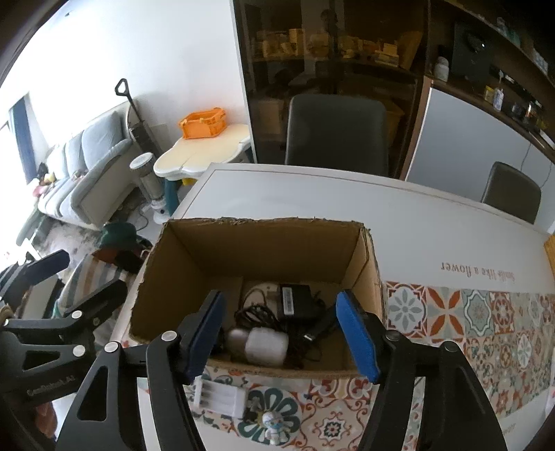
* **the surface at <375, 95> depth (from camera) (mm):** 820
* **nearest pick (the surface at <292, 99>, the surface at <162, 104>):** surface at <292, 99>
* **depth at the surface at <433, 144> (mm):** 728
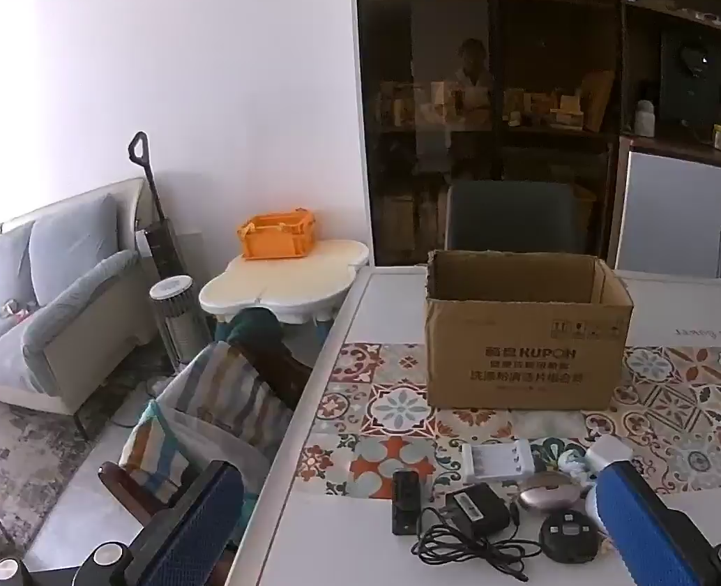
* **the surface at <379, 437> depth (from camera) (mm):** 482
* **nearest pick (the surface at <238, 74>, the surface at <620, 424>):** surface at <620, 424>
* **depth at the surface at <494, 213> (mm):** 1131
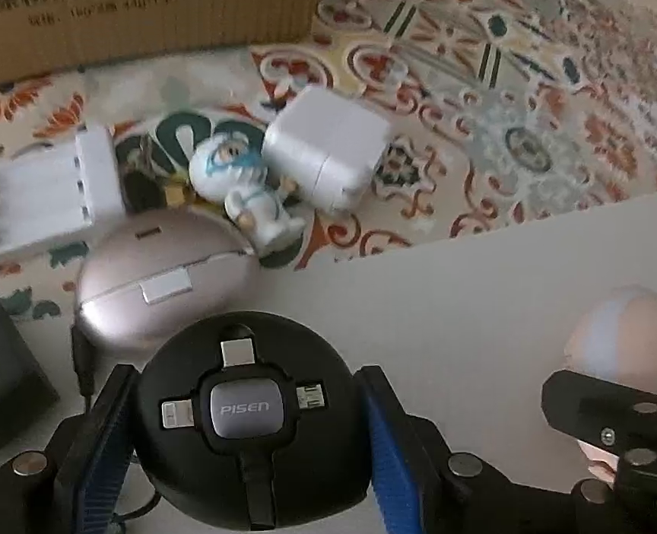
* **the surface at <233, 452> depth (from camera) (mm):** 93
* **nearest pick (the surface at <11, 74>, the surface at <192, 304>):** surface at <192, 304>
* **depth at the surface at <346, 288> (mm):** 181
